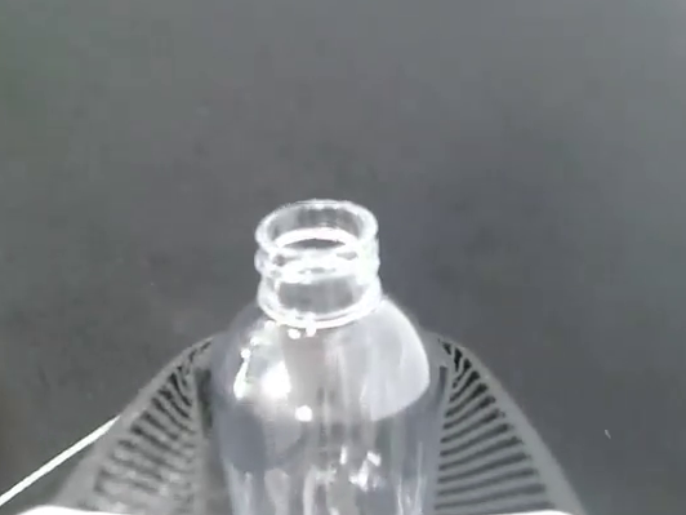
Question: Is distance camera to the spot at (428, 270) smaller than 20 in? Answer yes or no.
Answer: yes

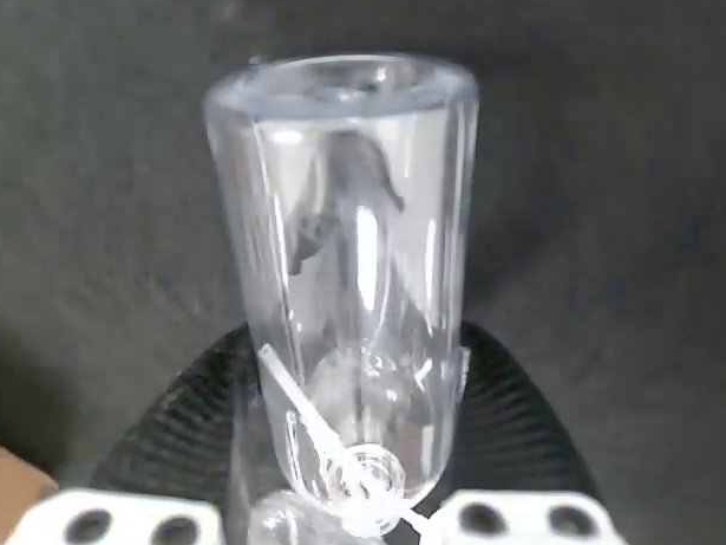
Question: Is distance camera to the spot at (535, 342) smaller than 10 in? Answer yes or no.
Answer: yes

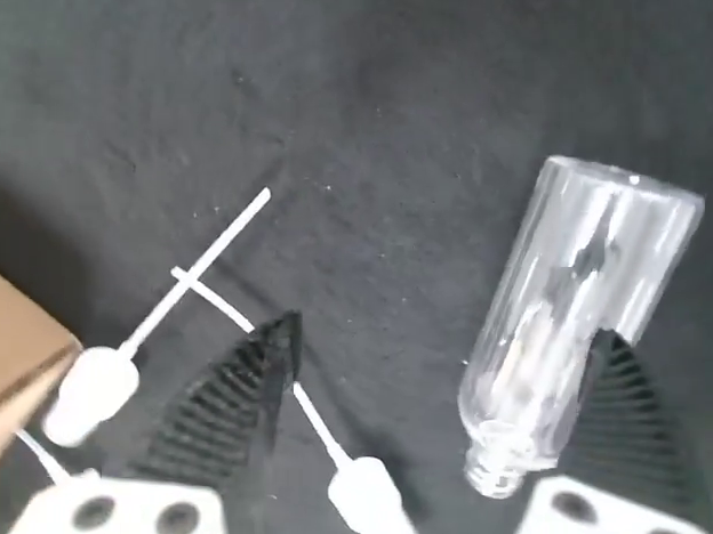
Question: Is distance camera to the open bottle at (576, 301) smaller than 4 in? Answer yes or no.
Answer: no

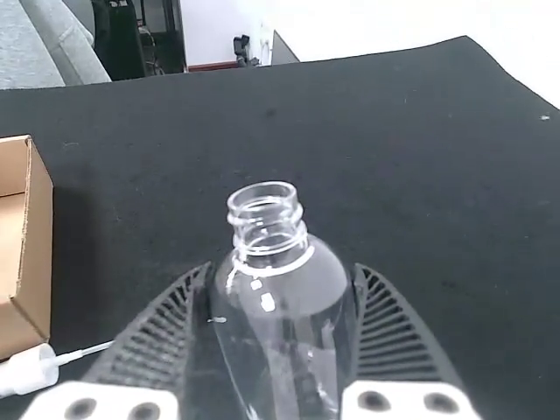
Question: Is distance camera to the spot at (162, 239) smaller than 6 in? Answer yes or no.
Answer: no

